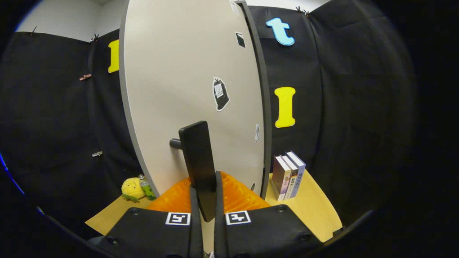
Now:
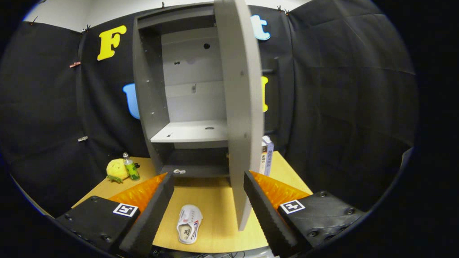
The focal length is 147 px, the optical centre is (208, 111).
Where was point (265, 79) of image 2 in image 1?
[290, 89]
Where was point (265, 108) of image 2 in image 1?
[290, 121]
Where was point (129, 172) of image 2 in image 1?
[146, 193]
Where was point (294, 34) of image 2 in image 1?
[318, 38]
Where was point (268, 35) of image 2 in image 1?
[292, 40]
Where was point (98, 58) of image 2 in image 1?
[109, 70]
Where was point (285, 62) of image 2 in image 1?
[312, 69]
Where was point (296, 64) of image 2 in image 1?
[323, 71]
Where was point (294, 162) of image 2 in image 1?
[318, 177]
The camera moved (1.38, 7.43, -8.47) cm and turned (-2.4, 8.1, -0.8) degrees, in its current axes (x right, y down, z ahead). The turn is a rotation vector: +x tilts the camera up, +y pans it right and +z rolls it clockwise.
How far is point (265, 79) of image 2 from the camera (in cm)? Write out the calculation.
Match in image 1: (290, 89)
Lens distortion: too large to triangulate
Estimated depth ≈ 95.1 cm
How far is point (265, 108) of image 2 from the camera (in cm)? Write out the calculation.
Match in image 1: (290, 121)
Lens distortion: too large to triangulate
Estimated depth ≈ 99.5 cm
